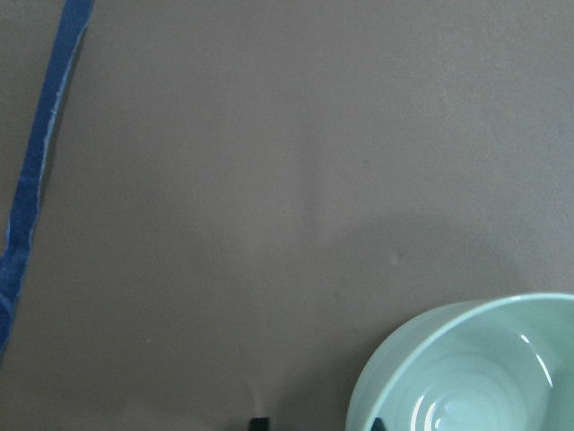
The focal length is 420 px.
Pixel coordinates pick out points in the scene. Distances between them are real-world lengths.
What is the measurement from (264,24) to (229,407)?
0.149 meters

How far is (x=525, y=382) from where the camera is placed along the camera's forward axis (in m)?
0.167

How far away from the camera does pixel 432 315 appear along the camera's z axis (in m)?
0.168

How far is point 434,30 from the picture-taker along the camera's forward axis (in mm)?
173

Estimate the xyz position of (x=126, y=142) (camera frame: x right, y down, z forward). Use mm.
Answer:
(-60, -28, 157)

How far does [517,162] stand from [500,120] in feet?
0.063

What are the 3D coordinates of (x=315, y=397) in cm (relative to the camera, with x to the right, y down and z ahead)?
(1.1, 7.0, 16.3)

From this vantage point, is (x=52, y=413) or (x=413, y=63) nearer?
(x=52, y=413)

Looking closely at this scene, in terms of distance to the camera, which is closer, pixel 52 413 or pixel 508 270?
pixel 52 413

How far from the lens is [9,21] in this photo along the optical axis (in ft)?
0.501

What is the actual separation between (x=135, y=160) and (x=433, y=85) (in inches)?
4.83

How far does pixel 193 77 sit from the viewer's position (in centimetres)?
16.0

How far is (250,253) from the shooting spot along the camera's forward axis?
16.1 centimetres

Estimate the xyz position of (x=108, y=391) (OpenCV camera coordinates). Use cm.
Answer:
(-6.6, 6.4, 15.4)

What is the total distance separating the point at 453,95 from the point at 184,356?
15.0cm

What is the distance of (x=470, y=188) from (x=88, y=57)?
0.520ft

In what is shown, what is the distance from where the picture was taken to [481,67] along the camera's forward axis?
0.175 m

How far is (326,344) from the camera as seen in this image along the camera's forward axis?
164 mm

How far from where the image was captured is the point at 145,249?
0.156 meters

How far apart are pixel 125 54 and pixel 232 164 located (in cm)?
5.8
